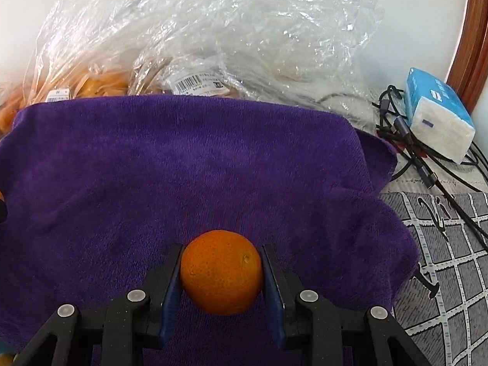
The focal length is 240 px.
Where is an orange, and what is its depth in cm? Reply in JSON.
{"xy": [221, 273], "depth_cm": 9.0}
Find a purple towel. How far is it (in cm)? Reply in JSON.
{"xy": [100, 182], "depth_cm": 17.1}
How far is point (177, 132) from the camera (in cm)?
19.4
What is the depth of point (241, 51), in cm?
21.5
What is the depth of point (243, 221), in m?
0.149
